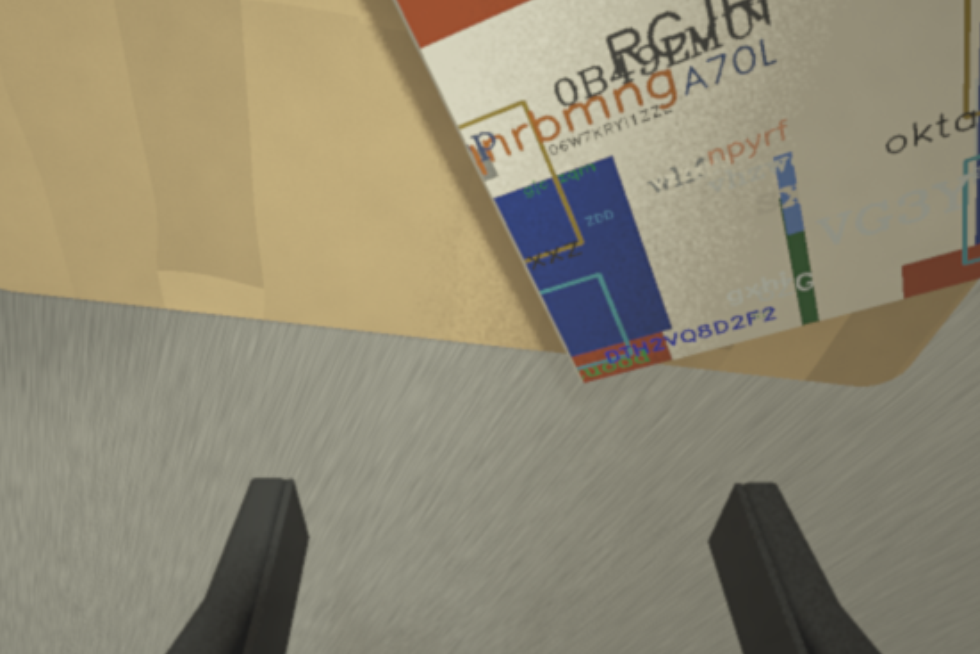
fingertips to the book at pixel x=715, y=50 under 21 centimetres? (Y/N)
Y

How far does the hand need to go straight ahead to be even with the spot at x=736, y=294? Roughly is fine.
8 centimetres

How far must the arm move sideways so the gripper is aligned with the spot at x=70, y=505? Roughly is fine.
left 20 centimetres

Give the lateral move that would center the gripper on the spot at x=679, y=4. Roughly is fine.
right 4 centimetres

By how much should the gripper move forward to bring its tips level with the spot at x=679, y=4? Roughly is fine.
9 centimetres

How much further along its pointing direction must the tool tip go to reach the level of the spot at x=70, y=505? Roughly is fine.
10 centimetres

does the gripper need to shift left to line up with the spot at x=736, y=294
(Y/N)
N

